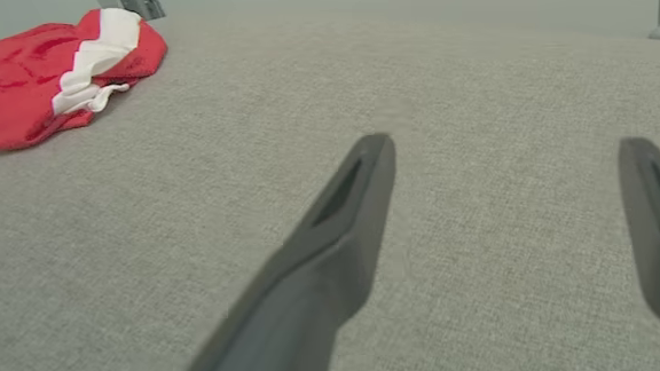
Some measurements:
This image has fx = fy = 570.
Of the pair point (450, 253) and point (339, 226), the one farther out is point (450, 253).
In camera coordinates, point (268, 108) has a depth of 0.397 meters.
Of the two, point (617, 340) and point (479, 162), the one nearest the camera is point (617, 340).
